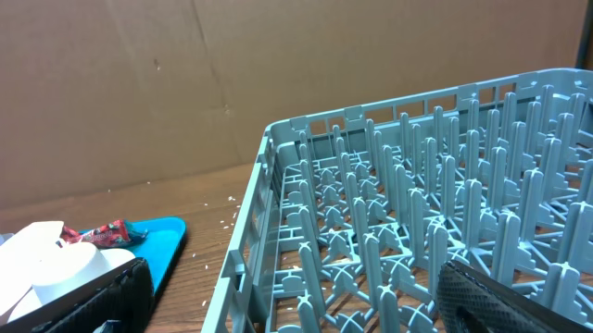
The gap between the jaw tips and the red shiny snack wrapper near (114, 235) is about 41.1 centimetres.
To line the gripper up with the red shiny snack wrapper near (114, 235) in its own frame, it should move 25.1 centimetres to the left and 19.0 centimetres down.
